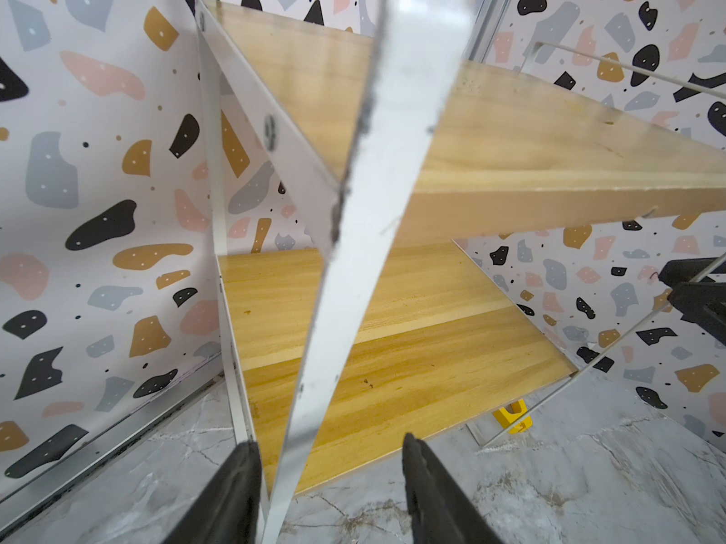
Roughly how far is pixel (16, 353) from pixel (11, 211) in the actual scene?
103 mm

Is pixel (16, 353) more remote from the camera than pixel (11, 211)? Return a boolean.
true

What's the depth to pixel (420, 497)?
75 mm

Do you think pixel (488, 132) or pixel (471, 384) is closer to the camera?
pixel (488, 132)

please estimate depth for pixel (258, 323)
229 mm

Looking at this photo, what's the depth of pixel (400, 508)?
313 mm

